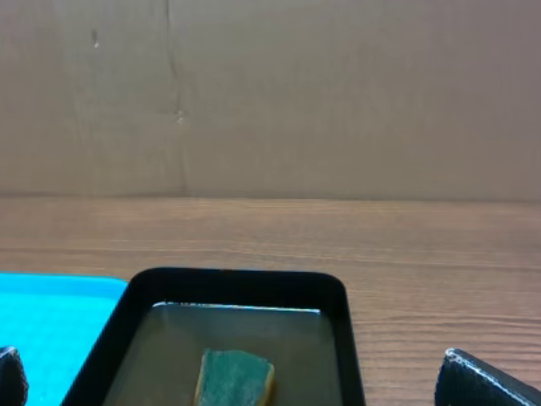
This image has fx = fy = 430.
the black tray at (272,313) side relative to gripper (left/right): right
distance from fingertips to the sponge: 0.205 metres
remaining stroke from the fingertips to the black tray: 0.246 metres
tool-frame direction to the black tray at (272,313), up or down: down
